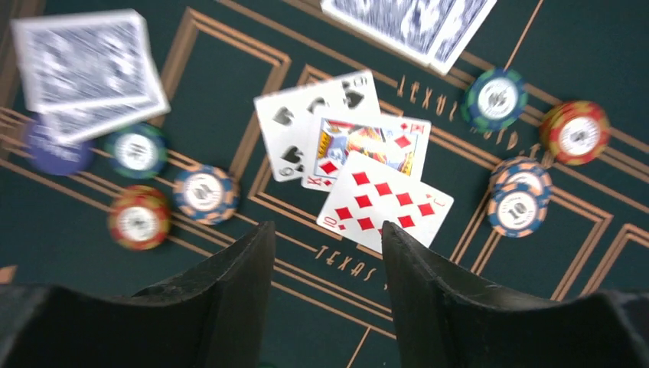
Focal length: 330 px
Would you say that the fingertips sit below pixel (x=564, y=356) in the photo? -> no
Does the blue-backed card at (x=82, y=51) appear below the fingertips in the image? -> no
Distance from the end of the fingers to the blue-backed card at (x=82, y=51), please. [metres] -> 0.237
